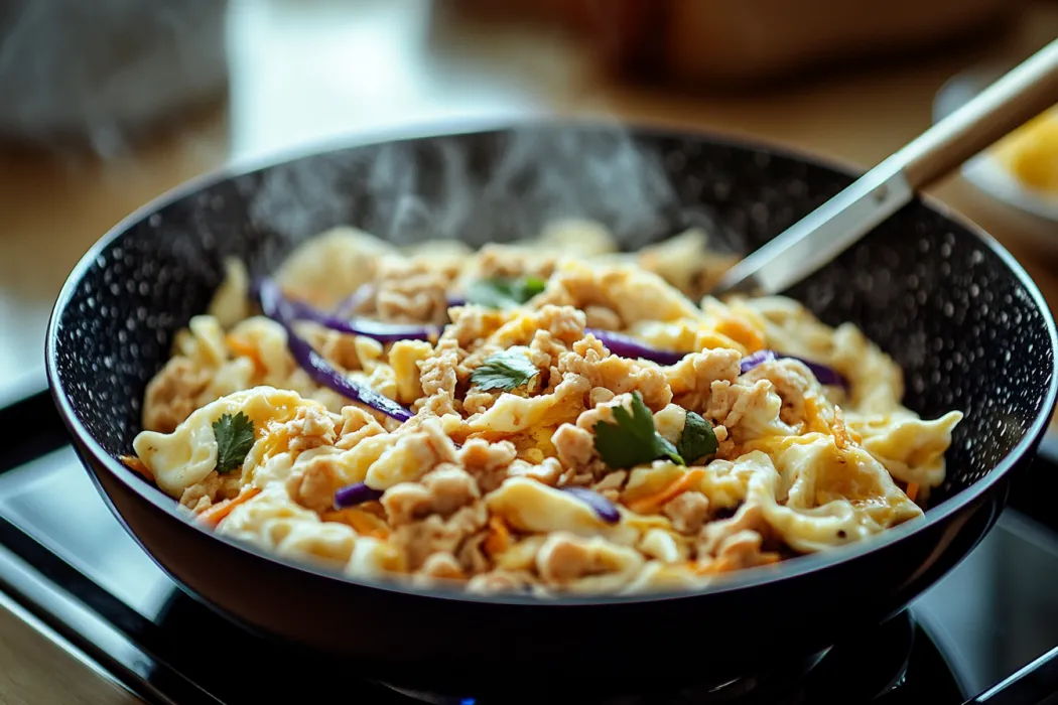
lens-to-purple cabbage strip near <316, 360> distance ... 20 inches
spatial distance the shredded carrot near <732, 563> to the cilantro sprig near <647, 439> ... 2 inches
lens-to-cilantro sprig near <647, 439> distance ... 17 inches
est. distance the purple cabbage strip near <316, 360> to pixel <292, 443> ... 3 inches
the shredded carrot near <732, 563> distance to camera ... 16 inches
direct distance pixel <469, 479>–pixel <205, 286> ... 7 inches
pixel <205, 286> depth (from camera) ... 22 inches
